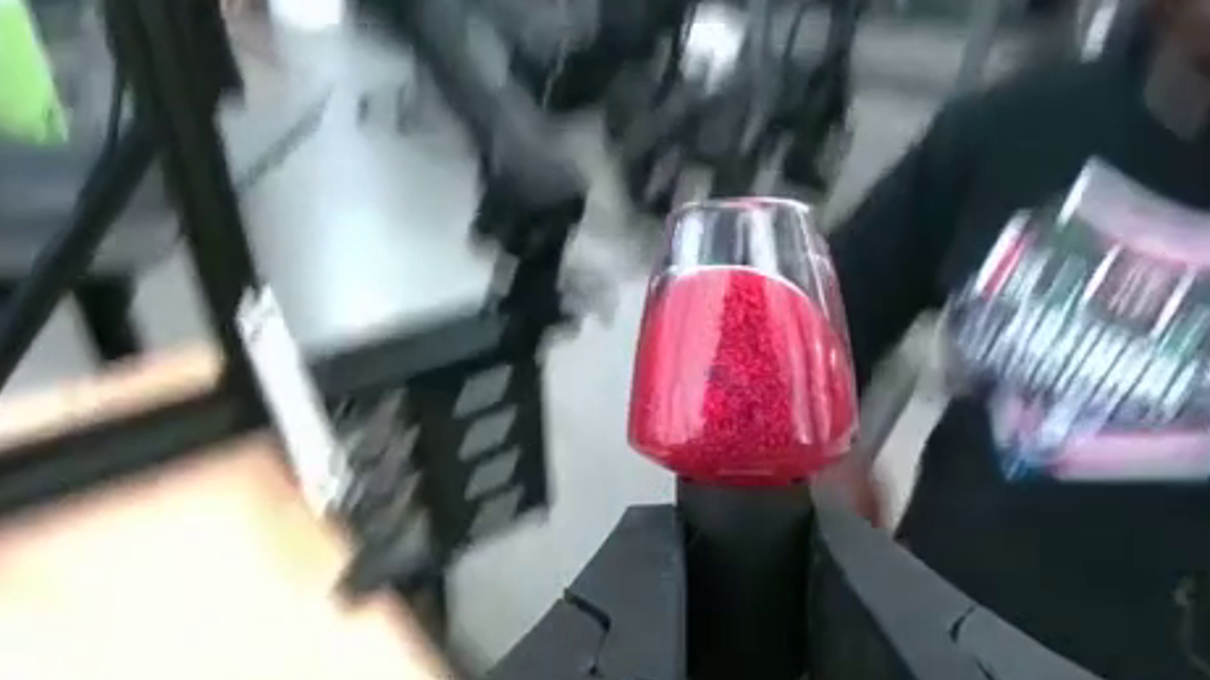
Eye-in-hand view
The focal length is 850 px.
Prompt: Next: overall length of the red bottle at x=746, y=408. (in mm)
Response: 31 mm

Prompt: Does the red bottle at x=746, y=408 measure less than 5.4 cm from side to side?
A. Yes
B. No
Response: A. Yes

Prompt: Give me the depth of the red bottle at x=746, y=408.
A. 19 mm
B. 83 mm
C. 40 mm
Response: B. 83 mm

